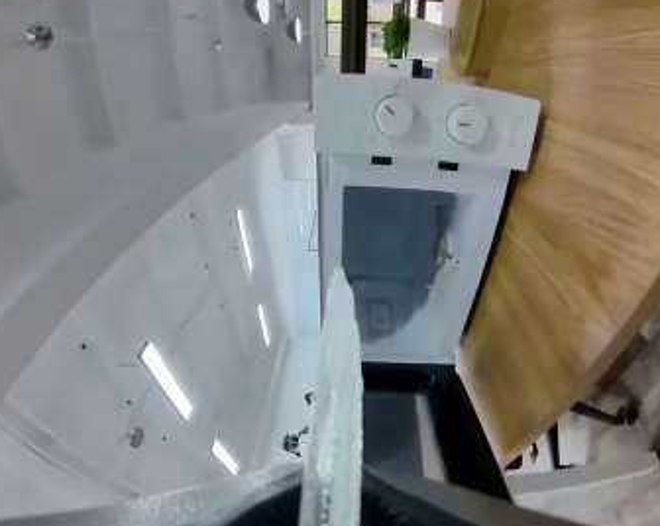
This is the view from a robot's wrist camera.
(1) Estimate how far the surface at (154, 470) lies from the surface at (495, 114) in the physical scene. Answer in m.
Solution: 4.41 m
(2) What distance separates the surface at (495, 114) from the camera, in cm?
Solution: 28 cm
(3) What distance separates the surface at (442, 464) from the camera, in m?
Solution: 0.29 m
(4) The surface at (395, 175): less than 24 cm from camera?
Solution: no
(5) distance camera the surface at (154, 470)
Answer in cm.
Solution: 282 cm
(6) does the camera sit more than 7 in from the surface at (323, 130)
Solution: yes
